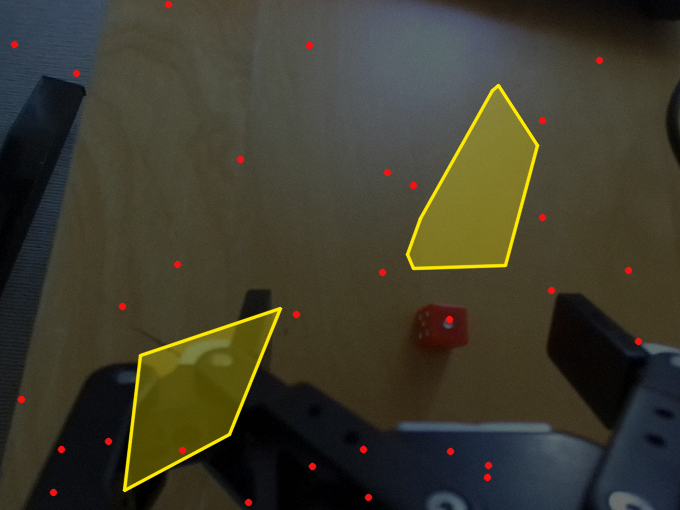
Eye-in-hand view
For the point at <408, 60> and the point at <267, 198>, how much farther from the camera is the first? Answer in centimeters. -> about 3.5 centimetres
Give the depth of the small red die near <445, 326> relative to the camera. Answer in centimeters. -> about 19.7 centimetres
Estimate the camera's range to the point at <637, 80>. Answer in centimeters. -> about 27.6 centimetres
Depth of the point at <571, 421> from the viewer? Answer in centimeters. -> about 21.4 centimetres
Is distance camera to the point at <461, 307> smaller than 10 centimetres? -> no
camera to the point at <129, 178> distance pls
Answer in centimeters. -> about 20.4 centimetres
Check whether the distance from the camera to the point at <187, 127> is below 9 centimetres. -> no
